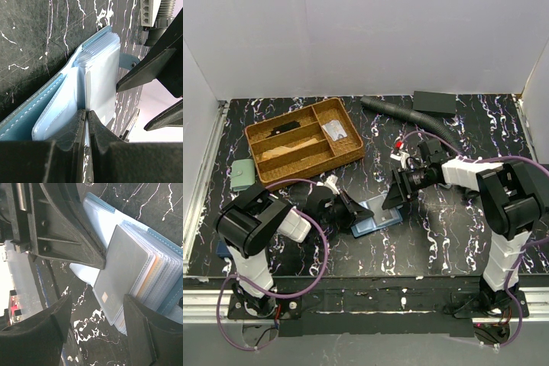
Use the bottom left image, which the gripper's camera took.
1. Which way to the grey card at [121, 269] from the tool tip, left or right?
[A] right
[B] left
A
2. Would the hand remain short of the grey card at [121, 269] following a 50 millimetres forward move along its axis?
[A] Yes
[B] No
B
